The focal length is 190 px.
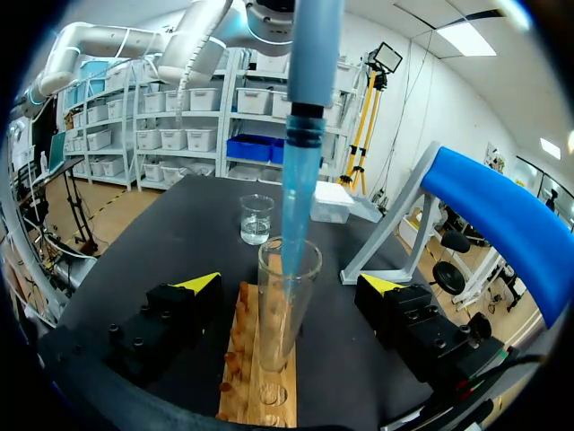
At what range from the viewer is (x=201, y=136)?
5.264 feet

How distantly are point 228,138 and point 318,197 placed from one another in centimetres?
155.4

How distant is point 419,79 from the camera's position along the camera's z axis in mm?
1679

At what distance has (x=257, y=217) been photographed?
0.334 meters

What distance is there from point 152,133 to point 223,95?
90.2 cm

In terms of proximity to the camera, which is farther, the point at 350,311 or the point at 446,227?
the point at 446,227

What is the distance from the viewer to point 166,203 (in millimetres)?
428

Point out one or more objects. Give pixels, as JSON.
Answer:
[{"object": "test tube", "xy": [285, 313]}]

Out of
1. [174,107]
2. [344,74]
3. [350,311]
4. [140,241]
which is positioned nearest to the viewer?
[350,311]

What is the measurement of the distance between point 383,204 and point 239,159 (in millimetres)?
2050

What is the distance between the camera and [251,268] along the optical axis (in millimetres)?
313

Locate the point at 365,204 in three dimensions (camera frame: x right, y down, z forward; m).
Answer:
(0.237, -0.018, 0.572)

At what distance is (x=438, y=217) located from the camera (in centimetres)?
208.0

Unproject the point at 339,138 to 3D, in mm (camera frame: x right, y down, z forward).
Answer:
(558, -822, 2031)

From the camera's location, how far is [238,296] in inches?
10.12

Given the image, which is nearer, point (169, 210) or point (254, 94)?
point (169, 210)

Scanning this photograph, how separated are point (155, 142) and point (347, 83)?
2068 mm

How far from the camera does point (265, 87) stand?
5.732 feet
